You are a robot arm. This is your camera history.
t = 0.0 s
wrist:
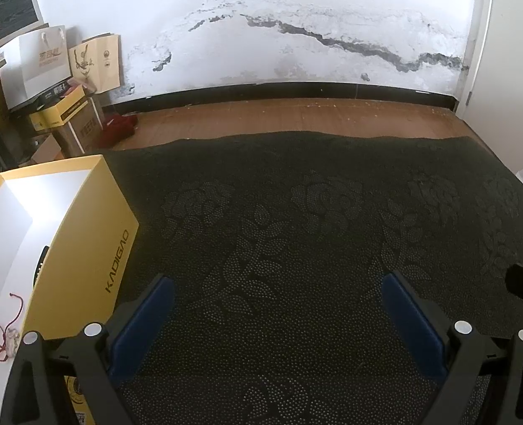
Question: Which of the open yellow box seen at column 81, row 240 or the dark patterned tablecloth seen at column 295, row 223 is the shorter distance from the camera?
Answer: open yellow box

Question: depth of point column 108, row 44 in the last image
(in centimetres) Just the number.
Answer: 103.8

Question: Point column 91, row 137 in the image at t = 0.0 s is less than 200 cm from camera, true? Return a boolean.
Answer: true

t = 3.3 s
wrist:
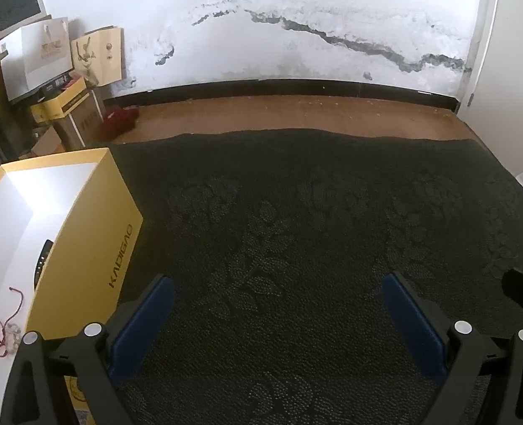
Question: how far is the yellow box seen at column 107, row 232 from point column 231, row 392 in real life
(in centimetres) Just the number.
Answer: 18.1

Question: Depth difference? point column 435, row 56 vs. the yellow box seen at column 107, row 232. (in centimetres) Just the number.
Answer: 93.3

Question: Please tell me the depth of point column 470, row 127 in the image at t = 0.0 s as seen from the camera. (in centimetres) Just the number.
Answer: 125.5

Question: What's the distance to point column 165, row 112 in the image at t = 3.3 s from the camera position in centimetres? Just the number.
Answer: 139.9

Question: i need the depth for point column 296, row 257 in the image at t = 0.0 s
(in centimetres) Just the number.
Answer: 26.0

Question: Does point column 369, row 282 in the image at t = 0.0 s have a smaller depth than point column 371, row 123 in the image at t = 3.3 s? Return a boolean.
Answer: true

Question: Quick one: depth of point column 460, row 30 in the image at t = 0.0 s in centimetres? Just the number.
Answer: 96.4

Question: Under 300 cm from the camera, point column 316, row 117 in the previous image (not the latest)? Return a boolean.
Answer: true

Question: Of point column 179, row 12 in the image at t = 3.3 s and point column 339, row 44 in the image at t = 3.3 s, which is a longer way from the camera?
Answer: point column 339, row 44 in the image at t = 3.3 s

